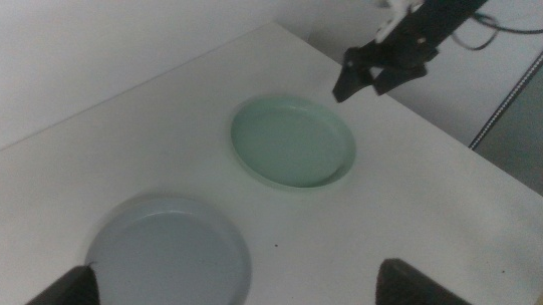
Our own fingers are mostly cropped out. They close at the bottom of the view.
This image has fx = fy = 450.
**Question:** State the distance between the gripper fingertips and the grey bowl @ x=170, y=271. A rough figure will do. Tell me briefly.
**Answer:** Looks like 17 in.

